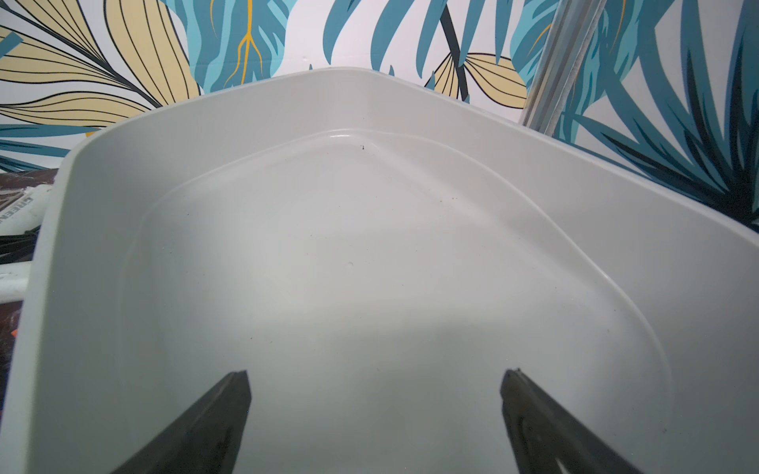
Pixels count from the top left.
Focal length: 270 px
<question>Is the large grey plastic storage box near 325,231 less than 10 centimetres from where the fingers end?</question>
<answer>No.</answer>
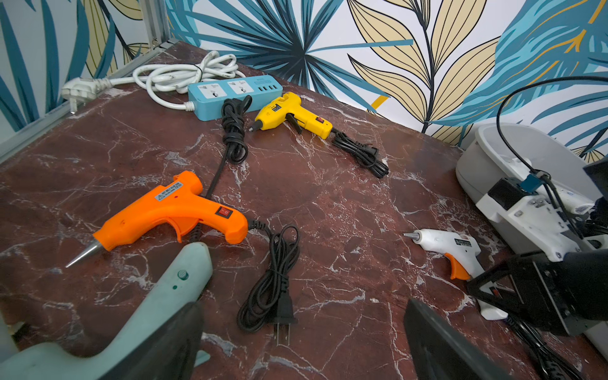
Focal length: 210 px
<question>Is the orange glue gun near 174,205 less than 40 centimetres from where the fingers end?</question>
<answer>Yes.</answer>
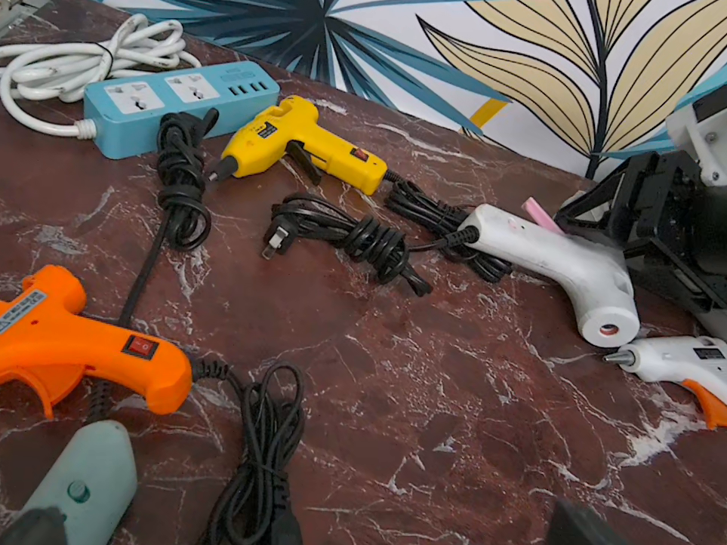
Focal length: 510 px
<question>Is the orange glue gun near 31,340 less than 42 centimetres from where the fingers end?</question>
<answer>Yes.</answer>
